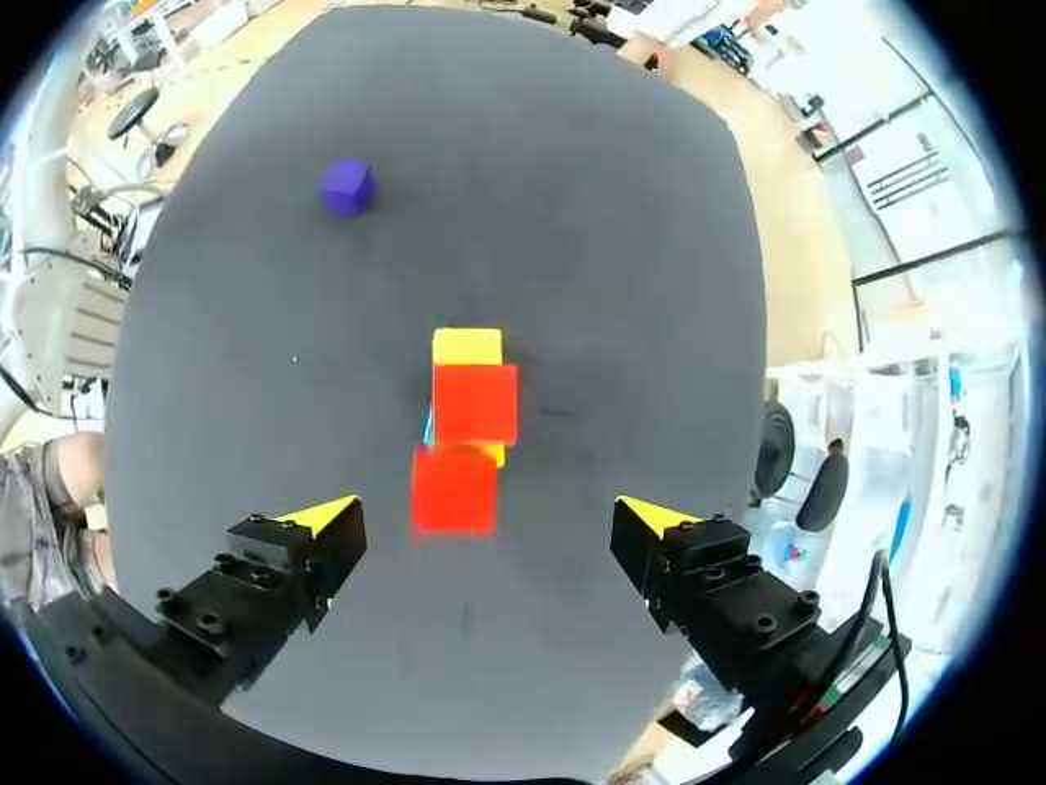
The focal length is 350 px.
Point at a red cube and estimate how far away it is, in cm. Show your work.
Location: (474, 396)
Endpoints: (433, 405), (515, 405)
Size in the image = 515 - 433 = 82 px
True size ~ 2.9 cm
Distance from the camera = focal length * true size / size in the image = 350 * 2.9 / 82 = 12.4 cm
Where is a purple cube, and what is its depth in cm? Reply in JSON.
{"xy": [347, 187], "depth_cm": 20.3}
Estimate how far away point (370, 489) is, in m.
0.221
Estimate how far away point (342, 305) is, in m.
0.225
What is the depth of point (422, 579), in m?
0.223
